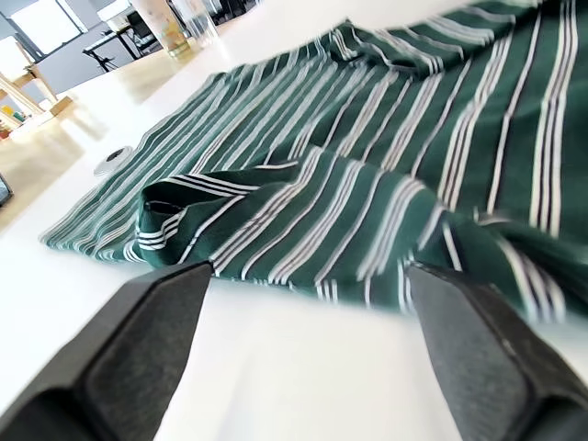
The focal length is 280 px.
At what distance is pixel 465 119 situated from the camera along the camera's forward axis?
170 mm

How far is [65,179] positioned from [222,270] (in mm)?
385

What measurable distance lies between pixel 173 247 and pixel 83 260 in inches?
5.42

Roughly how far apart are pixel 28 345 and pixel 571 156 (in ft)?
1.16

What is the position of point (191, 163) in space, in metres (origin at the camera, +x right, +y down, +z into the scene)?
(-0.108, -0.075, 0.276)

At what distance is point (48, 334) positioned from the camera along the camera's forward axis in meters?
0.20

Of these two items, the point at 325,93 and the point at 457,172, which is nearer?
the point at 457,172

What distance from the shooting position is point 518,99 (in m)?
0.16

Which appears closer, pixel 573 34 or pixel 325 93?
pixel 573 34

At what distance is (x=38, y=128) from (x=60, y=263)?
738 mm

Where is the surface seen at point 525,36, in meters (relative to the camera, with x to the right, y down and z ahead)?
(0.165, -0.149, 0.201)

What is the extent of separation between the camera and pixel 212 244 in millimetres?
167

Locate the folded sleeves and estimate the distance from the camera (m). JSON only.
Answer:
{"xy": [303, 211], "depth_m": 0.169}

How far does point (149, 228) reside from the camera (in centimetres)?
16.5

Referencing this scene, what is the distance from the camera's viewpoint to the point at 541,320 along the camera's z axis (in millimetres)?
99

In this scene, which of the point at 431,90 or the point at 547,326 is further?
the point at 431,90

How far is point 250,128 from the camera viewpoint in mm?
278

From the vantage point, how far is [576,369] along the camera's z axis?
3.54 inches
